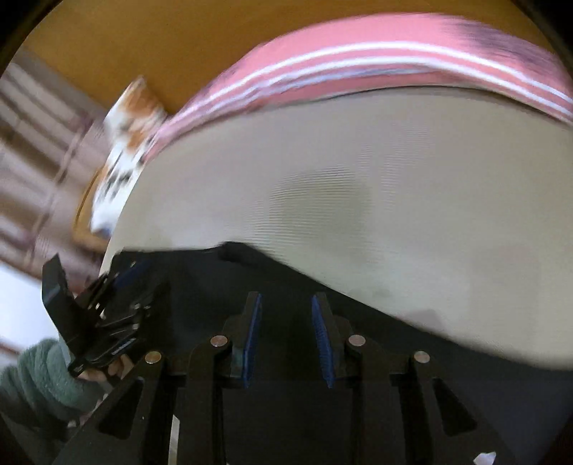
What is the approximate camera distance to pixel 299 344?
0.154m

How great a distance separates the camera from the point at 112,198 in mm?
630

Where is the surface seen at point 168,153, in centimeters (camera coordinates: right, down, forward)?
(-32.0, -24.2, 50.9)

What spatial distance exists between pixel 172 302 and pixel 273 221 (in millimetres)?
154

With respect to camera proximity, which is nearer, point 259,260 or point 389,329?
point 389,329

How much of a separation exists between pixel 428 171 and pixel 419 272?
9.9 centimetres

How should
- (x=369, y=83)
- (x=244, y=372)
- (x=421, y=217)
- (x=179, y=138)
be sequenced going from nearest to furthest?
1. (x=244, y=372)
2. (x=421, y=217)
3. (x=369, y=83)
4. (x=179, y=138)

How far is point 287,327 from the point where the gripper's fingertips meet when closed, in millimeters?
48

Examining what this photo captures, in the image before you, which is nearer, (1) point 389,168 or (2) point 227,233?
(1) point 389,168

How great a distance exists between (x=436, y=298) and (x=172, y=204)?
424 millimetres

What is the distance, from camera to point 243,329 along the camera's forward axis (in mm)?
84

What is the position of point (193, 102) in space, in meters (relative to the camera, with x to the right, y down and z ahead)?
(-0.202, -0.311, 0.387)

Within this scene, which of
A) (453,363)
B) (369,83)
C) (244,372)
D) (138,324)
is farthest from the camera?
(369,83)

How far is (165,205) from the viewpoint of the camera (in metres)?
0.390

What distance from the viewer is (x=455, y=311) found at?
0.409 feet

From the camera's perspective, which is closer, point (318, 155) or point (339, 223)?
point (339, 223)

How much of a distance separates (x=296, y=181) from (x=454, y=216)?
0.170 m

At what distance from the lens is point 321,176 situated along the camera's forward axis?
0.230m

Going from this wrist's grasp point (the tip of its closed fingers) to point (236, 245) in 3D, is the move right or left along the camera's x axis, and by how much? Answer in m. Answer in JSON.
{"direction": "left", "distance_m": 0.054}

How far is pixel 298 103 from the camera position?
302 millimetres

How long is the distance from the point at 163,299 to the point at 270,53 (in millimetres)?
386

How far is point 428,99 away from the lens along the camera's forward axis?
19.3cm

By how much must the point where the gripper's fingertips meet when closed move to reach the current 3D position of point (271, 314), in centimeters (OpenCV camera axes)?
(-1.3, 2.4, 5.0)

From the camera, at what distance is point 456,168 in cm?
15.7

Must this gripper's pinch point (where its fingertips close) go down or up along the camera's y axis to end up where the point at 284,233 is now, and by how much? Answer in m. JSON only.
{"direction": "up", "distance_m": 0.045}

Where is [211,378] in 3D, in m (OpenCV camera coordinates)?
(-0.024, 0.044, 0.059)
